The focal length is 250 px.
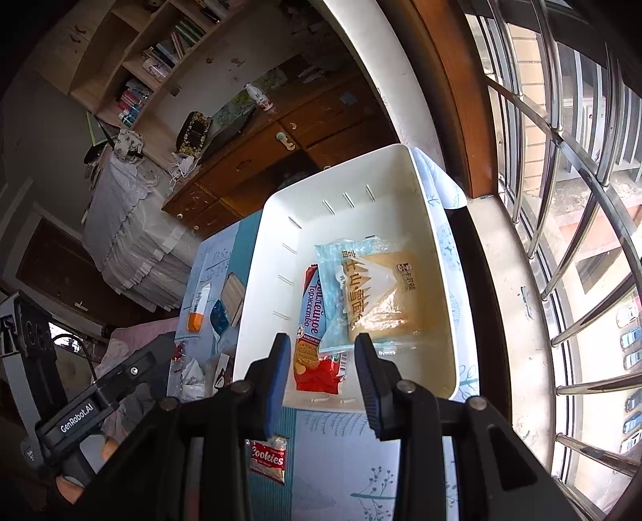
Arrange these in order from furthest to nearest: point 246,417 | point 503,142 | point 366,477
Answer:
1. point 503,142
2. point 366,477
3. point 246,417

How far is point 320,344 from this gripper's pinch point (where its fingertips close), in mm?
131

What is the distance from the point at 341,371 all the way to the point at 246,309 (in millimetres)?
144

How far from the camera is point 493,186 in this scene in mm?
581

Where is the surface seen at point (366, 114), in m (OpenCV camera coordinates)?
(0.149, -0.547, 0.690)

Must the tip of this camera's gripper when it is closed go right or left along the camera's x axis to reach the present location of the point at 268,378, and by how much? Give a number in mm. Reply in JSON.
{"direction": "left", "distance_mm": 21}

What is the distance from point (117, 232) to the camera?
123.8cm

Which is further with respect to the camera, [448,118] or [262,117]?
[262,117]

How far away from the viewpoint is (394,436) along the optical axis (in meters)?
0.065

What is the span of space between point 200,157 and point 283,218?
3.233 ft

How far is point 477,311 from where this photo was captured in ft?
1.981

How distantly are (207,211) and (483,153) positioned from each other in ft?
3.988

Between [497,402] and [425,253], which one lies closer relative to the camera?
[425,253]

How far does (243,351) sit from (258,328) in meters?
0.041

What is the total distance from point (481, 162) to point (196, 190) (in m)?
1.149

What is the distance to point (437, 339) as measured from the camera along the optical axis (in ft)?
0.794

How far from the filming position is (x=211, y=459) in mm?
46

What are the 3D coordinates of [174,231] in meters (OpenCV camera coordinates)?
(-0.882, -0.265, 1.262)

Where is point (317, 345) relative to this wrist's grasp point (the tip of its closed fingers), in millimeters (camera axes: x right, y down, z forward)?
(-7, 45, 152)

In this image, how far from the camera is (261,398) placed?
0.075m

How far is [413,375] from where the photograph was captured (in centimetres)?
23.8

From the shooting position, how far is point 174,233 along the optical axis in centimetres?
126.5

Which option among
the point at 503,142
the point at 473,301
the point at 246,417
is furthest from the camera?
the point at 473,301

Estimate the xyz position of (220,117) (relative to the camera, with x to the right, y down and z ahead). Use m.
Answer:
(-0.597, -0.941, 1.139)

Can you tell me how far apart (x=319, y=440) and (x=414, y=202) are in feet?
1.170

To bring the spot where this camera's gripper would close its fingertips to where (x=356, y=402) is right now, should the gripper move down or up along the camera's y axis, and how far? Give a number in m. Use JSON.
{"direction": "down", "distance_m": 0.098}

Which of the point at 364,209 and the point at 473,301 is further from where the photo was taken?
the point at 473,301
